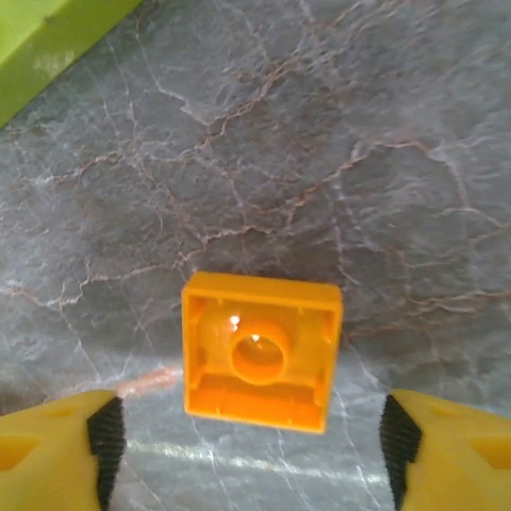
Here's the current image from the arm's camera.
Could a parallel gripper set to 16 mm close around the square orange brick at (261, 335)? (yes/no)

No

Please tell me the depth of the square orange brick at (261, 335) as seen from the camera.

Roughly 86 mm from the viewpoint.

